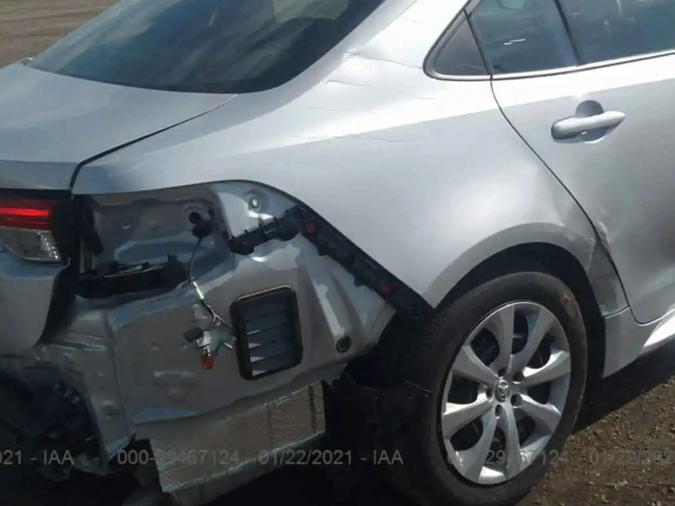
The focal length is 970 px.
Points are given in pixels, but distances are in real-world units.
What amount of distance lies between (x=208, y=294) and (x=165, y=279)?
0.36ft

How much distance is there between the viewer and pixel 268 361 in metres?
2.38

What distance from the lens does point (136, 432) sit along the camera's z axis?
2386mm

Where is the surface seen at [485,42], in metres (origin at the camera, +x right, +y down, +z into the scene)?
(0.43, -0.62, 2.79)

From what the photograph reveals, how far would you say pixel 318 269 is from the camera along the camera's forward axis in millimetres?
2384

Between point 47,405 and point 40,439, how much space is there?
0.11m

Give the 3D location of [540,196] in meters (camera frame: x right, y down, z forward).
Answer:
(0.58, -0.16, 2.72)

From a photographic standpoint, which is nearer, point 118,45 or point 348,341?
point 348,341

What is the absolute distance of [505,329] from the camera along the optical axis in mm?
2723

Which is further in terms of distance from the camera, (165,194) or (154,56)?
(154,56)

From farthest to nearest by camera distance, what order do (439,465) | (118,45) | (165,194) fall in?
(118,45)
(439,465)
(165,194)

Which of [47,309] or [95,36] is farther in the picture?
[95,36]

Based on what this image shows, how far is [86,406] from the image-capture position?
8.09ft

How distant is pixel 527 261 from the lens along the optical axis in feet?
9.10

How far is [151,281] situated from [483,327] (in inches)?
36.6

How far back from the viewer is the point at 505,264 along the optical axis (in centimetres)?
272

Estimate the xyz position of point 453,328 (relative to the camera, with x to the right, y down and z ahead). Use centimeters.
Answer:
(31, 20, 258)

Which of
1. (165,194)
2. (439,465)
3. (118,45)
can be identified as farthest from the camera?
(118,45)

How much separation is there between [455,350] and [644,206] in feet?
2.88

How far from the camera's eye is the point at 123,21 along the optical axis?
3.38 m

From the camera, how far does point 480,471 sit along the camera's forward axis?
2795mm

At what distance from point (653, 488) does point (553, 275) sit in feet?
2.48

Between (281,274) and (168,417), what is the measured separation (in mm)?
427
